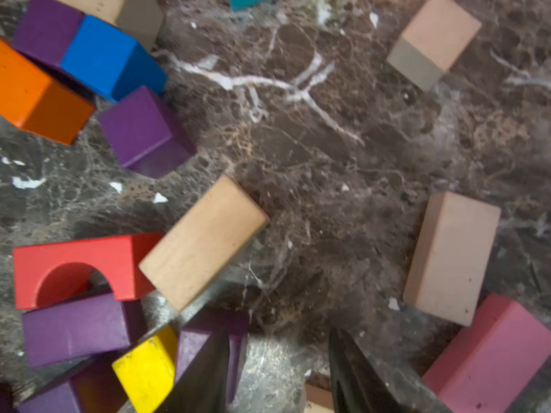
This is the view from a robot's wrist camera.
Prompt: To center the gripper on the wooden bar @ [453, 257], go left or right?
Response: right

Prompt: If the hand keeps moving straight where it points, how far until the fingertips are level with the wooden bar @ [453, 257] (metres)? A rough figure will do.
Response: about 0.04 metres

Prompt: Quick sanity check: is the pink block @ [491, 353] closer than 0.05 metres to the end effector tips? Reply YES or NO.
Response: NO

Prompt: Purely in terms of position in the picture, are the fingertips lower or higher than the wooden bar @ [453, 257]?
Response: lower

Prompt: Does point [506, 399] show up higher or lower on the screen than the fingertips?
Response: lower

